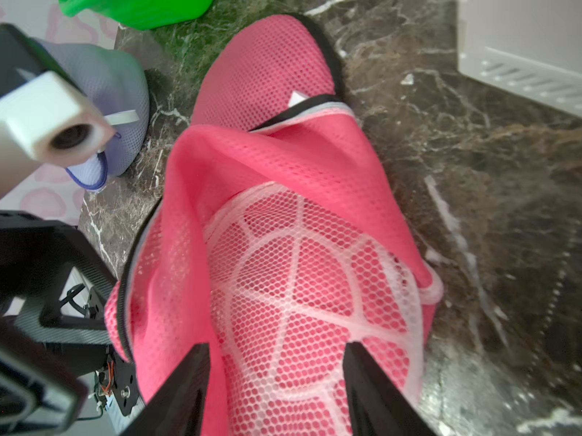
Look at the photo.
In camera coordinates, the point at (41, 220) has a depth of 13.1 centimetres.
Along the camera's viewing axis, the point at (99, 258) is 14.5 centimetres out.
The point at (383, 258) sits 13.5 centimetres from the camera.
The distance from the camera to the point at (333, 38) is 18.6 centimetres.
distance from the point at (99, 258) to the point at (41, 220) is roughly 3.6 centimetres
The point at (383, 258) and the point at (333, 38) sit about 15.5 centimetres from each other.
